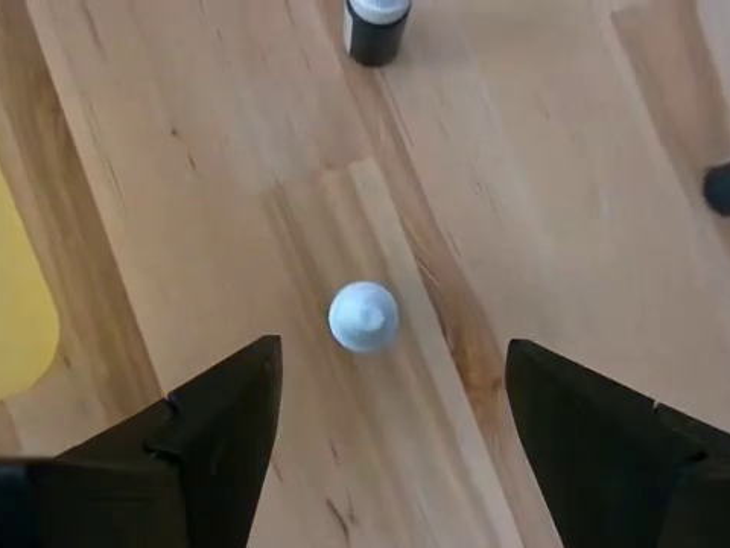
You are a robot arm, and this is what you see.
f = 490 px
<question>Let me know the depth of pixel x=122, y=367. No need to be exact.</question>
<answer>15 cm</answer>
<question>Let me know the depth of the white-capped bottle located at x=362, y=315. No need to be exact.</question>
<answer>11 cm</answer>
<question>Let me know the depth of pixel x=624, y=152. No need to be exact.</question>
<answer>17 cm</answer>
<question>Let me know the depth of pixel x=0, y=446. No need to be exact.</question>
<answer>14 cm</answer>
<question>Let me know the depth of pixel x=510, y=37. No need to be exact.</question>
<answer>17 cm</answer>
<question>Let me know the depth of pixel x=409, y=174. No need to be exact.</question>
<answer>16 cm</answer>
